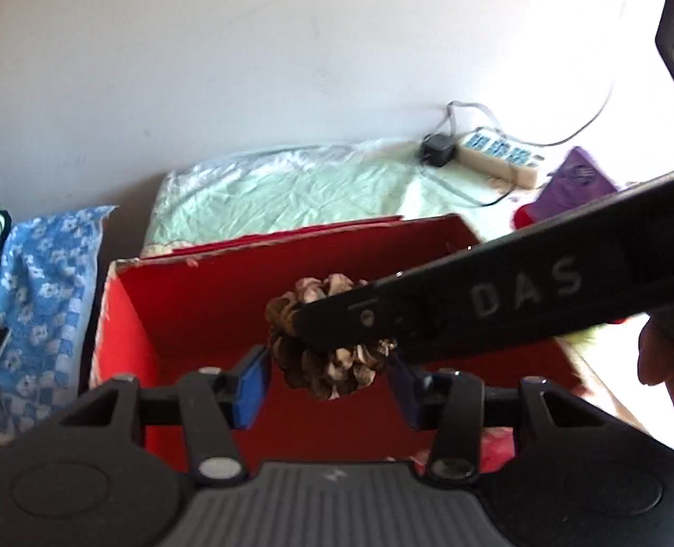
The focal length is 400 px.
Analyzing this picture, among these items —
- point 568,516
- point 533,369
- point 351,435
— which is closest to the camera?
point 568,516

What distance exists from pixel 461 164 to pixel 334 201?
0.264 m

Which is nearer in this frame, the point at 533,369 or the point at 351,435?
the point at 533,369

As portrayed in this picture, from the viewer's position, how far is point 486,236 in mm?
518

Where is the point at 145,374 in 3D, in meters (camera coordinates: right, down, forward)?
(-0.162, 0.087, 0.302)

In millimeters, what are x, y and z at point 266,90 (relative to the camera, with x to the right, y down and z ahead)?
(-116, -300, 595)

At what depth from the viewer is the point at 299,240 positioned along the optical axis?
301mm

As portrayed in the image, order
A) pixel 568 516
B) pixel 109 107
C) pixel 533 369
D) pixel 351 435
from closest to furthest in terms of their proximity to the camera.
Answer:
pixel 568 516 → pixel 533 369 → pixel 351 435 → pixel 109 107

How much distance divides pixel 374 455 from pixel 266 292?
0.163 metres

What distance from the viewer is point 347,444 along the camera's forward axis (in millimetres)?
307

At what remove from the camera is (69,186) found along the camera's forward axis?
1.984 feet

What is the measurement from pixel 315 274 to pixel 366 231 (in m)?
0.055

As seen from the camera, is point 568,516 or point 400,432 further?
point 400,432

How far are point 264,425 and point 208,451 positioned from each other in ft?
0.888

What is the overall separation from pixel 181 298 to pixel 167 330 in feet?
0.149

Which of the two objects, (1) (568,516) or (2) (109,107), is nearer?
(1) (568,516)

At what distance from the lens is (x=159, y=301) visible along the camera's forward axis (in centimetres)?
30.5

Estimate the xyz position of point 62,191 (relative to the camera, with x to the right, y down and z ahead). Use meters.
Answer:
(-0.518, -0.151, 0.606)

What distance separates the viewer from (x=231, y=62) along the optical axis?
1.801ft

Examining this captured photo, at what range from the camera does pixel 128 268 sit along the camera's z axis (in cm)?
27.4

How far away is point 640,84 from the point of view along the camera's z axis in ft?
2.326

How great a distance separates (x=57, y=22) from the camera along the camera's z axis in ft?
1.347

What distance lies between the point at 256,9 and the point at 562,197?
504mm
